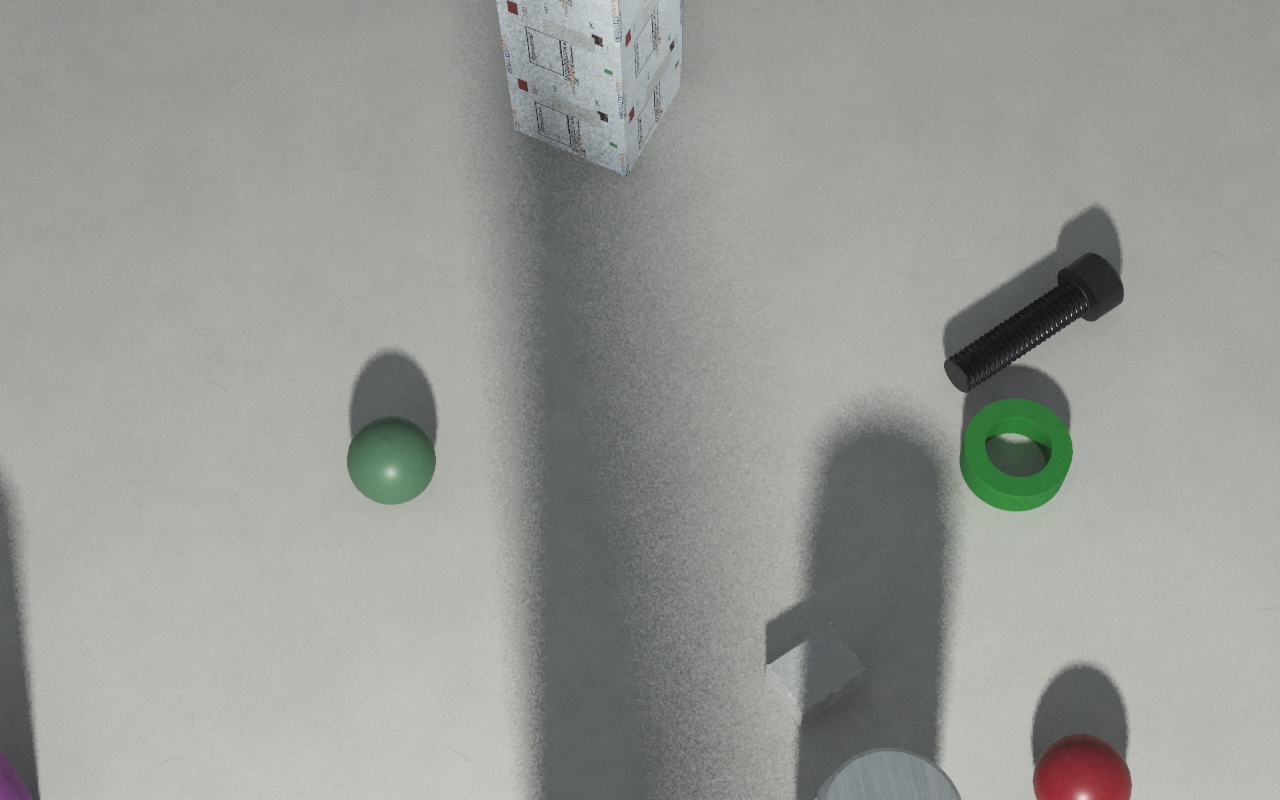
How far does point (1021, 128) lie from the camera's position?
1022mm

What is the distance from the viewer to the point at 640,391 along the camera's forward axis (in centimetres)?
95.9

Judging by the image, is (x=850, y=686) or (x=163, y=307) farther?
(x=163, y=307)

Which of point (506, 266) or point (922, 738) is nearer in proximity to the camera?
point (922, 738)

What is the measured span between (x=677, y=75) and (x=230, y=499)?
32.6 cm

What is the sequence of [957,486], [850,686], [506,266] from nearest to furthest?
[850,686], [957,486], [506,266]

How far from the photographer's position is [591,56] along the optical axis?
93.0cm

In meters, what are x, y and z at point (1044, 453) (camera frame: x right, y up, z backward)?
(0.198, -0.026, -0.936)

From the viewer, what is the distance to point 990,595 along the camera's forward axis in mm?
908

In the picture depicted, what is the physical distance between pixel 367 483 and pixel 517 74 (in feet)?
0.750

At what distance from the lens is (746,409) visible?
0.953 m

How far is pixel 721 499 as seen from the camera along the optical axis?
0.933m

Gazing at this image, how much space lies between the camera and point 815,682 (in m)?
0.868

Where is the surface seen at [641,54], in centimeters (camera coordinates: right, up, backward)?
(0.1, 17.2, -94.8)

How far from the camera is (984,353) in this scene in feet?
3.076

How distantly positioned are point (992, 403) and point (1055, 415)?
0.101 feet

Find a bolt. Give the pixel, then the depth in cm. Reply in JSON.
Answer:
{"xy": [1039, 320], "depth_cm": 94.4}

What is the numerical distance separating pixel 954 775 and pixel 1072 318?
0.785ft
